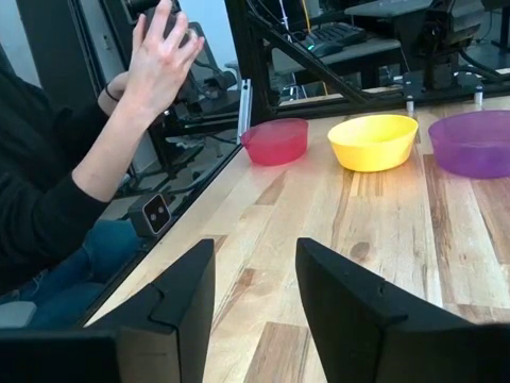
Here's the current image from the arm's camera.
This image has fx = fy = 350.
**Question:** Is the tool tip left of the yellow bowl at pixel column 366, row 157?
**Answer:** Yes

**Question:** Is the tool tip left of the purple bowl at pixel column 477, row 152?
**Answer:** Yes

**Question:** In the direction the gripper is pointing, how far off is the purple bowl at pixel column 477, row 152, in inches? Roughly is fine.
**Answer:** ~11in

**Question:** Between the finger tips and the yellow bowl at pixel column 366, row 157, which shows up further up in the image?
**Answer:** The yellow bowl at pixel column 366, row 157

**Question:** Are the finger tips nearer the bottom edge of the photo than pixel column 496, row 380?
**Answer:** No

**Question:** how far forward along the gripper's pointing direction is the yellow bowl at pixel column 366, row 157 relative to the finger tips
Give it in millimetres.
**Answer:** ~356mm

